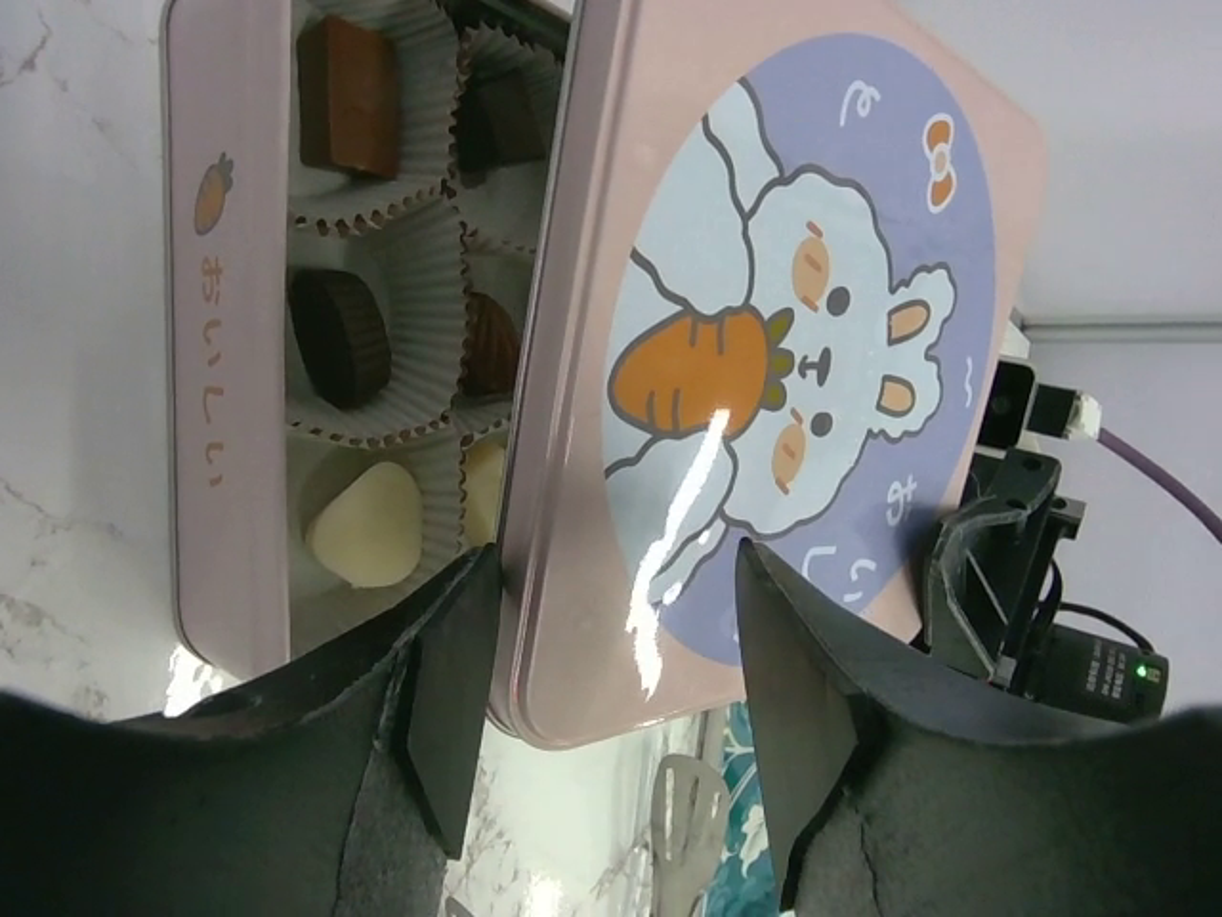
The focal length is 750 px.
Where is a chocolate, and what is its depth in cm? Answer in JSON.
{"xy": [337, 319], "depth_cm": 19.1}
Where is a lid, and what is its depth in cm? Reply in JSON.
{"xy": [795, 195], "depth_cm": 16.7}
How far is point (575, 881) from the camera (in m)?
0.331
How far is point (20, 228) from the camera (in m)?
0.160
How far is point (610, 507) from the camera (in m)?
0.154
